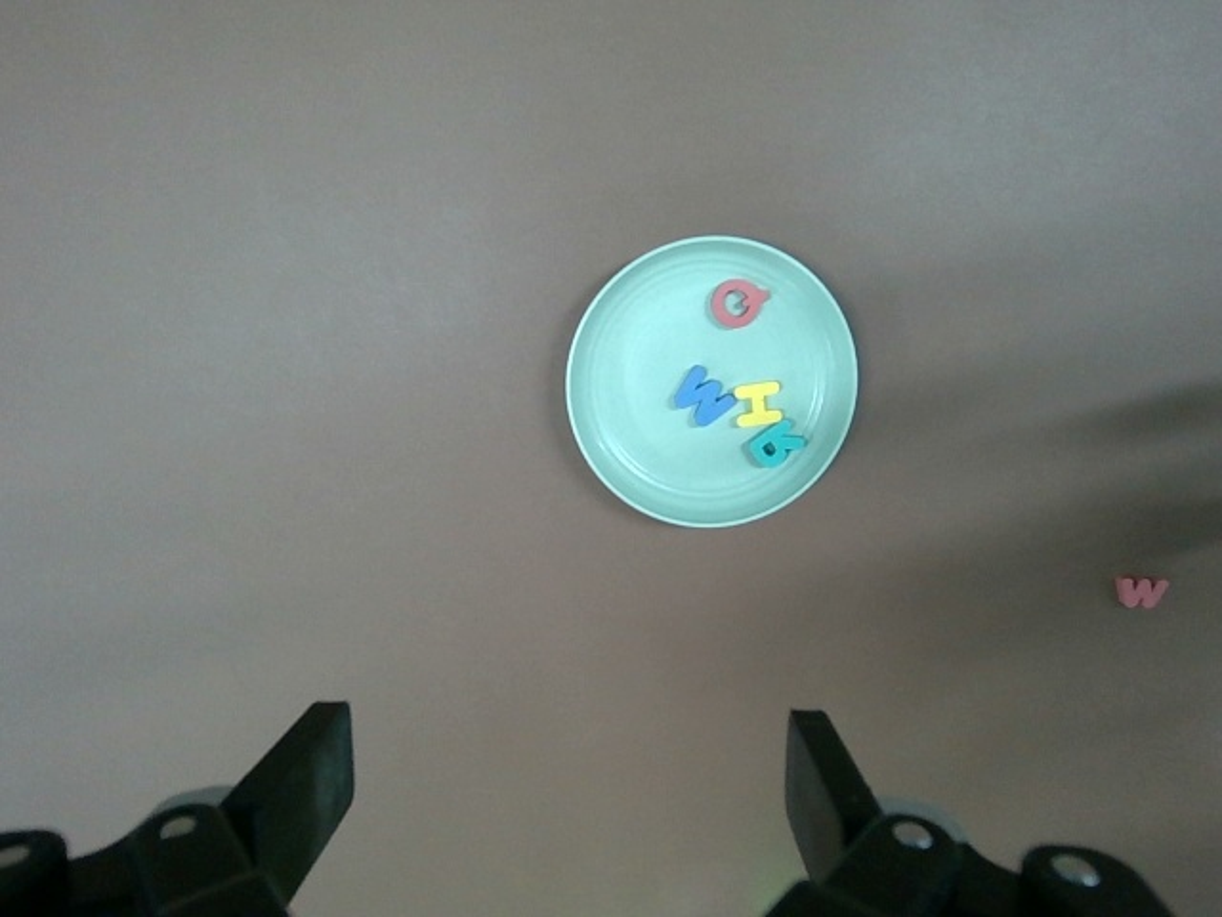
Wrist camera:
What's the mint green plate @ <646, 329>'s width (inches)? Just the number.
7.8
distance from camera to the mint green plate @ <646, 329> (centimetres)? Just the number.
51.7
